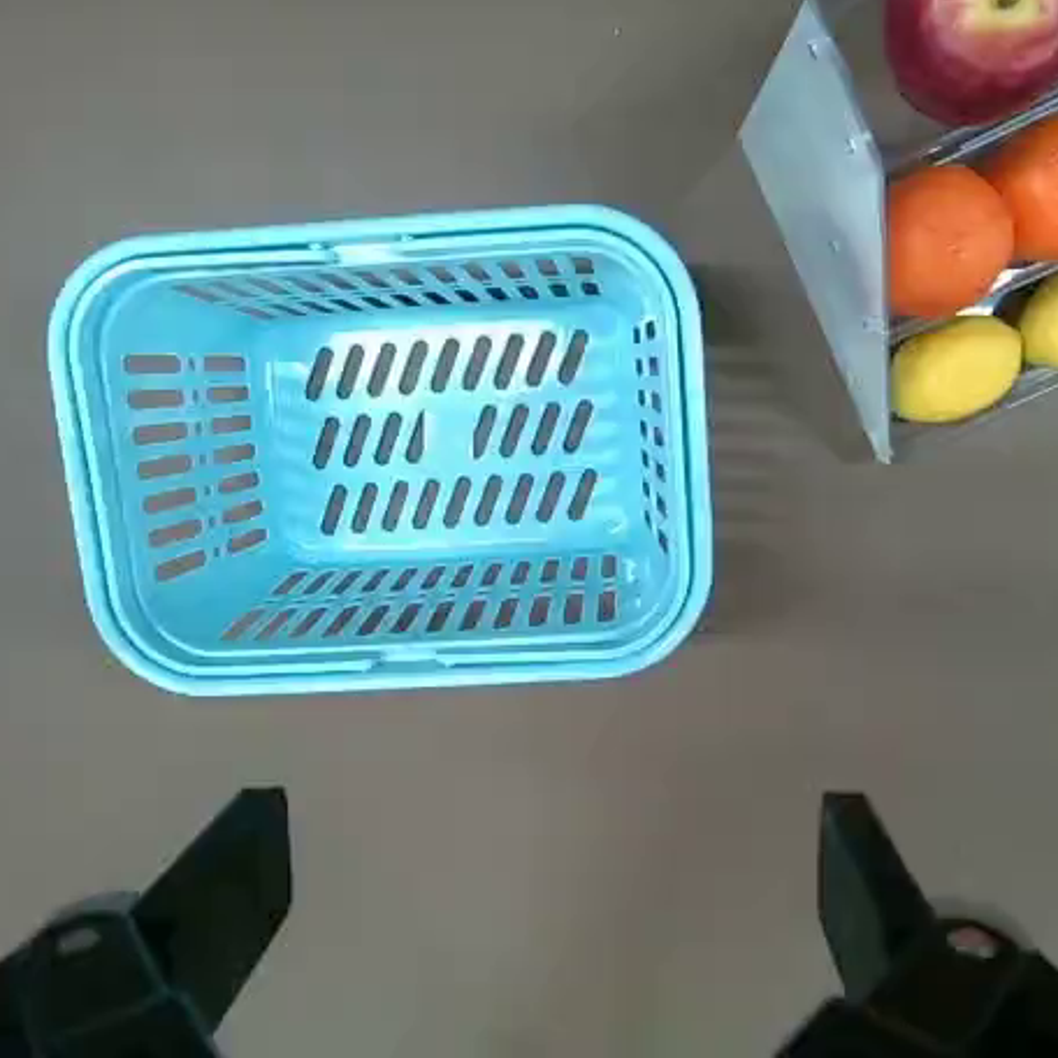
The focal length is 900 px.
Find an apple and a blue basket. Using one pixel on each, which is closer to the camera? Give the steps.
Apple: at (987, 19), depth ~ 33.7 cm
Blue basket: at (383, 453), depth ~ 62.5 cm
Comparison: 33.7 < 62.5
Closer: apple
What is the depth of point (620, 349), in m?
0.606
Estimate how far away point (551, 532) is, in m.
0.629
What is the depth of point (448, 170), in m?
0.591
